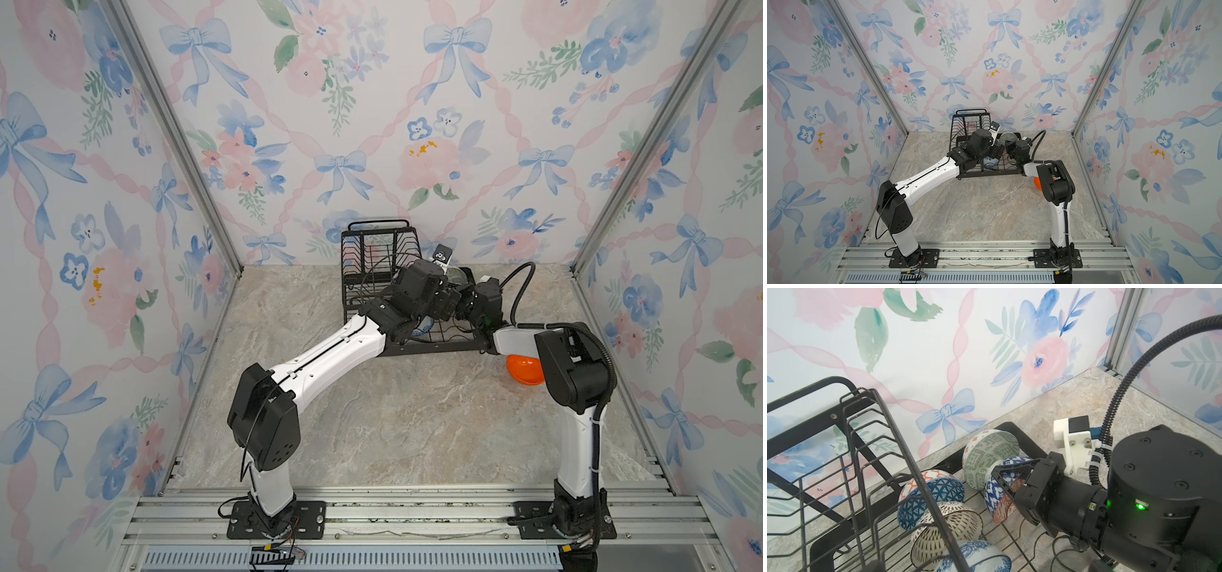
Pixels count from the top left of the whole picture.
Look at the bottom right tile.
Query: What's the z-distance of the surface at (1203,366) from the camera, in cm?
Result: 49.1 cm
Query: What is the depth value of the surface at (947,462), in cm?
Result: 40.1 cm
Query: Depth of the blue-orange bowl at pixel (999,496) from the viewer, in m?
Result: 0.293 m
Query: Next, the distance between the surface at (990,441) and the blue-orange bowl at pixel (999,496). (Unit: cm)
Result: 9.5 cm
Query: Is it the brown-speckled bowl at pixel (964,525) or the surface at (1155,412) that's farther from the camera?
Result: the surface at (1155,412)
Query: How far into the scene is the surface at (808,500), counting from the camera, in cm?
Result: 26.9 cm
